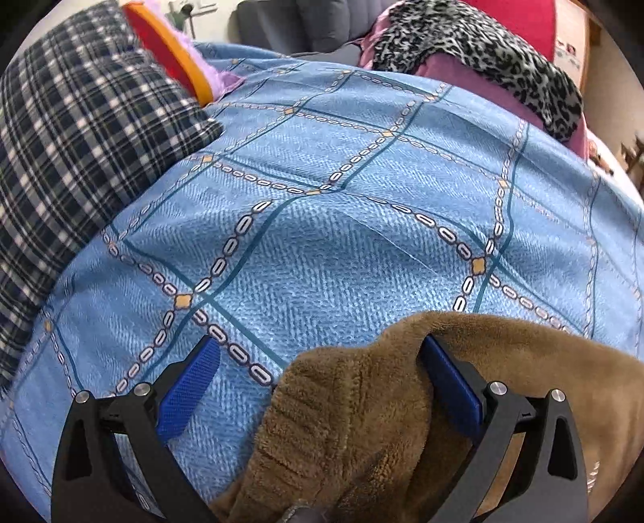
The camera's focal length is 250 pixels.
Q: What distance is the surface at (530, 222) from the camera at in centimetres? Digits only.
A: 16
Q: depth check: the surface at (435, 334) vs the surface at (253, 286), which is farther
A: surface at (253, 286)
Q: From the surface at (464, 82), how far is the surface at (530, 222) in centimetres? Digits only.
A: 55
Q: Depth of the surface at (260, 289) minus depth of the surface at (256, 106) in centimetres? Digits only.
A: -16
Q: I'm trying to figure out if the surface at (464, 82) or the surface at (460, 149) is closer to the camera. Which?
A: surface at (460, 149)
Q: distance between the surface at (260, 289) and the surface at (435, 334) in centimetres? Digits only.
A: 10
